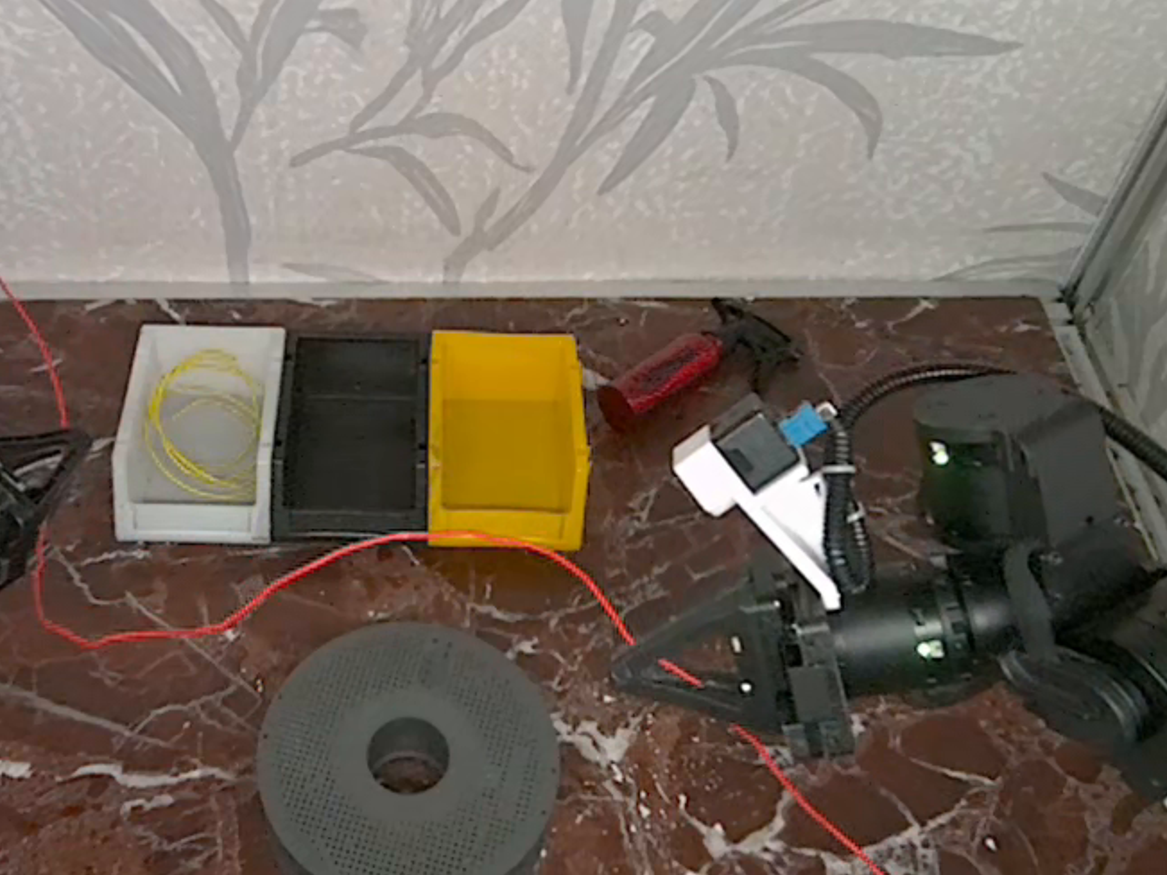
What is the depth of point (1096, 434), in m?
0.52
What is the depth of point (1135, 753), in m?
0.50
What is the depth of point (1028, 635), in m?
0.52
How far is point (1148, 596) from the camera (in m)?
0.51
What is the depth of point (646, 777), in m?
0.94
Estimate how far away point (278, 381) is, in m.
1.08
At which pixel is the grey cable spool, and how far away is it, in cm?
(414, 866), 82.4 cm
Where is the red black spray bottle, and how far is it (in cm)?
(649, 377), 112.7 cm
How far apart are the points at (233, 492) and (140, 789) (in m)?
0.25
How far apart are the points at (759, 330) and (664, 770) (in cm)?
43.2
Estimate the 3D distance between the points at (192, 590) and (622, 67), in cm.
55.6
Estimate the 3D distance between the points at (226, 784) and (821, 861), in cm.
41.4
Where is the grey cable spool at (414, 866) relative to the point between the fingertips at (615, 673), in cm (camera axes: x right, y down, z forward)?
-9.2, 16.1, 20.2
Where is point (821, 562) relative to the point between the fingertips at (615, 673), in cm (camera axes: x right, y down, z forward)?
7.9, -5.9, -5.8
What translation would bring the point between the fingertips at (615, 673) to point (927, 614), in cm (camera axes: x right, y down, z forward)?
12.4, -3.7, -5.8
